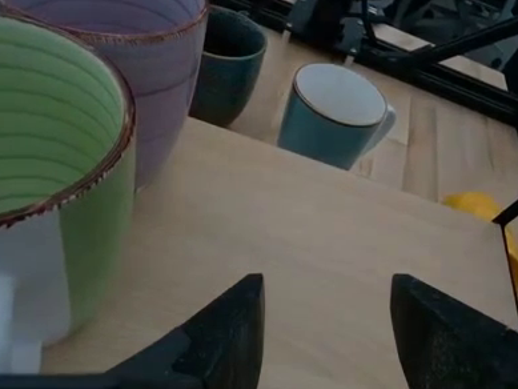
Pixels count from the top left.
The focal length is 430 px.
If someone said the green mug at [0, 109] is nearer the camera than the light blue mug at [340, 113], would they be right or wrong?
right
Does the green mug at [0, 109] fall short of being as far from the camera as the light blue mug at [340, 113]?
yes
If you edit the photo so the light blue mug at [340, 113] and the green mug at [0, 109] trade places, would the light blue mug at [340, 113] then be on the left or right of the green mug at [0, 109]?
left
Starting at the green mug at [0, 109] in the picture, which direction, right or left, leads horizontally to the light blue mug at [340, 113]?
right
